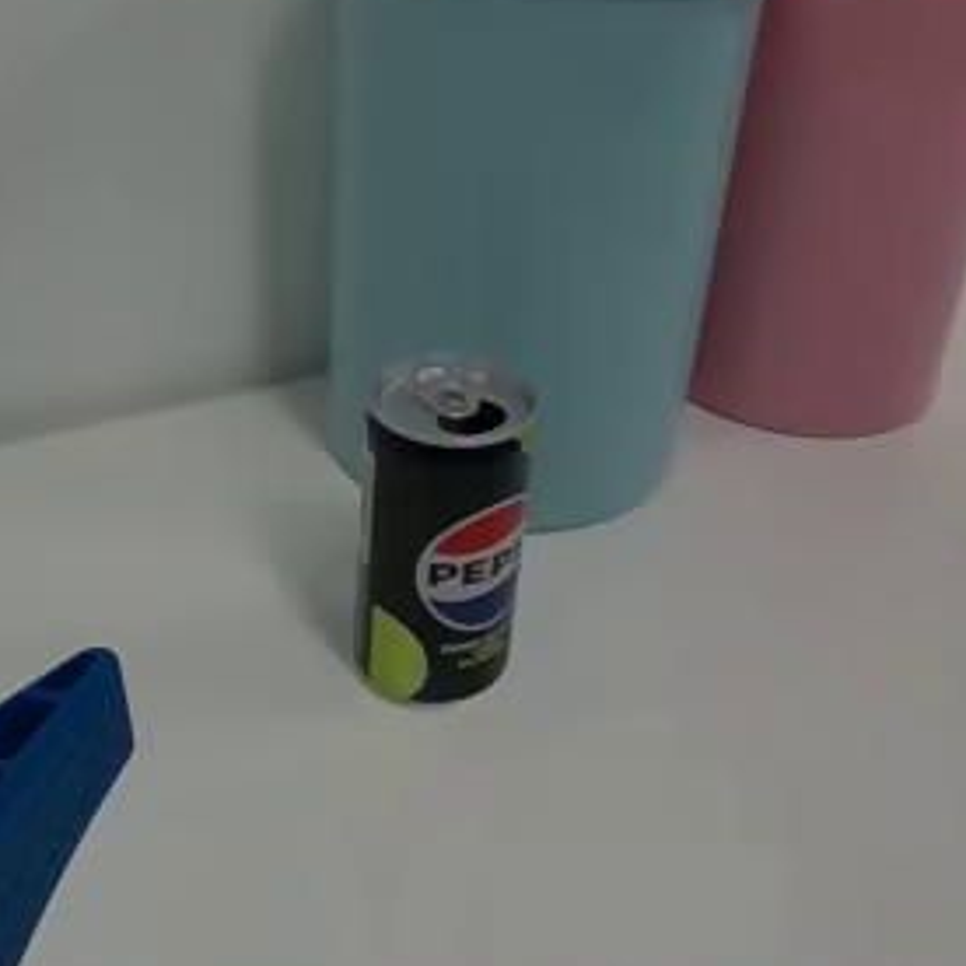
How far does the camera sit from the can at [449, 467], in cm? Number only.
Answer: 40.4
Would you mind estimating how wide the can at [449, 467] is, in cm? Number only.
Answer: 5.1
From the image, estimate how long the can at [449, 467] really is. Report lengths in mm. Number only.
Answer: 110
